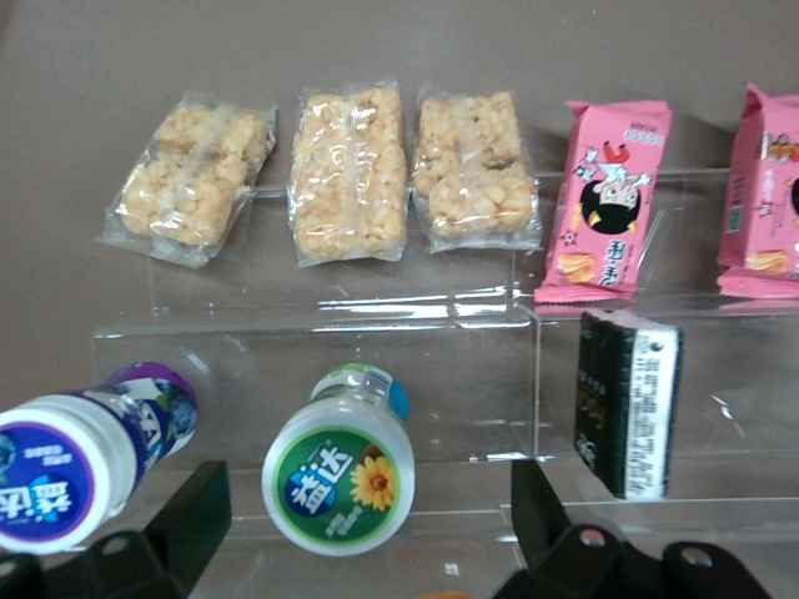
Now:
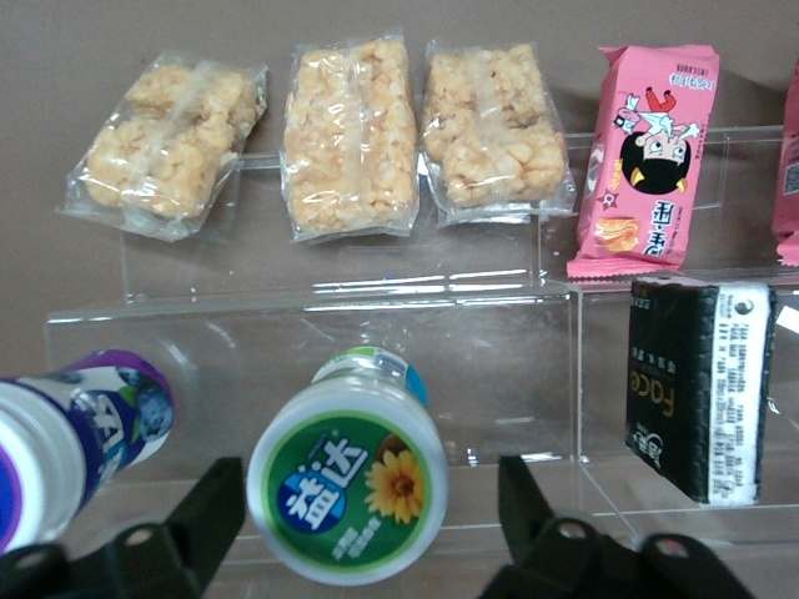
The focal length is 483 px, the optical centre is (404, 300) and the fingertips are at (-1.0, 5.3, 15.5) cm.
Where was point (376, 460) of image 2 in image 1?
[359, 463]
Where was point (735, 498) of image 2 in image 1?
[647, 495]
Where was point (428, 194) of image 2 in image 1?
[417, 224]
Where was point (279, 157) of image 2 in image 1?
[286, 190]
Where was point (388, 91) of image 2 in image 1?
[382, 136]
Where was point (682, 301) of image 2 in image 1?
[611, 338]
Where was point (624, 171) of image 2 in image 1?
[584, 214]
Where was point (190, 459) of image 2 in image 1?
[210, 453]
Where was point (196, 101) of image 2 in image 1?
[215, 142]
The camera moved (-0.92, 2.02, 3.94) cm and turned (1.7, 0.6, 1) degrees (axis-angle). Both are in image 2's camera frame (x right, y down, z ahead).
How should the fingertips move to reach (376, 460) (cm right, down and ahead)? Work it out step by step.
Same point in image 1: (359, 463)
Lens distortion: small
Corrected for the turn = (359, 463) rotated by (-1.7, -0.6, -1) degrees = (356, 480)
Parallax in x = 356 - 376 = -20 px
Pixels from centre = 356 - 404 = -48 px
Depth = (focal length * move right - pixels from centre * move ahead) / parallax = (483 * (-0.92) - (-48) * 3.94) / (-20) = (-444.36 - (-189.12)) / (-20) = -255.24 / (-20) = 12.8 cm
Right of the camera = (x - centre x) * depth / focal length = (376 - 404) * 12.8 / 483 = -0.7 cm
Down from the camera = (y - centre y) * depth / focal length = (460 - 300) * 12.8 / 483 = 4.2 cm
Offset = (right, down, depth) - fingertips = (-0.7, 4.2, 12.8) - (-1.0, 5.3, 15.5) = (0.3, -1.1, -2.7) cm
Between the fingers? maybe
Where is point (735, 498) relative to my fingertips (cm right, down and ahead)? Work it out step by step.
Same point in image 1: (647, 495)
Lens distortion: small
Corrected for the turn = (647, 495) rotated by (-1.7, -0.6, -1) degrees = (647, 507)
Parallax in x = 647 - 735 = -88 px
Pixels from centre = 647 - 404 = 243 px
Depth = (focal length * move right - pixels from centre * move ahead) / parallax = (483 * (-0.92) - 243 * 3.94) / (-88) = (-444.36 - 957.42) / (-88) = -1401.78 / (-88) = 15.9 cm
Right of the camera ~ 11.1 cm
Down from the camera ~ 6.6 cm
Offset = (right, down, depth) - fingertips = (11.1, 6.6, 15.9) - (-1.0, 5.3, 15.5) = (12.1, 1.3, 0.4) cm
Between the fingers? no
